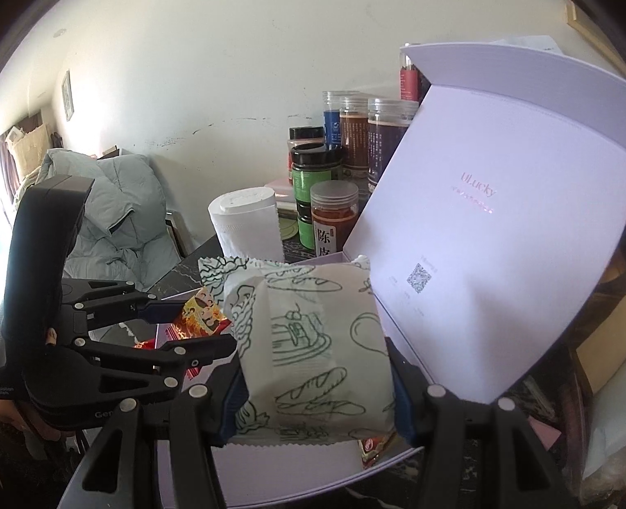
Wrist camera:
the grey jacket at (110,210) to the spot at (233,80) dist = 51 cm
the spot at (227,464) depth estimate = 15 cm
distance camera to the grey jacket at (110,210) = 57 cm
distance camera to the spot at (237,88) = 45 cm
